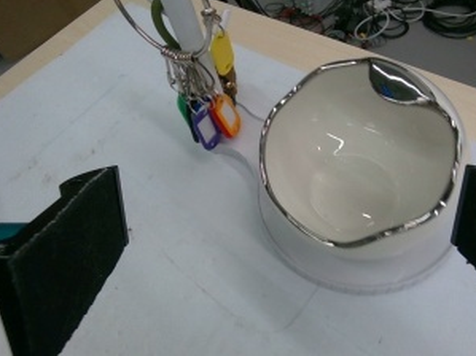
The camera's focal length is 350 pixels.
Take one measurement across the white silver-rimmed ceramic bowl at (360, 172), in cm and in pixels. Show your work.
True size ~ 16.3 cm
Edges: (362, 58), (362, 293)
Apparent size = 293 - 58 = 235 px
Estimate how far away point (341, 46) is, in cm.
42.3
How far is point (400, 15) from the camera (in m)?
1.328
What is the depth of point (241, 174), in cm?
33.0
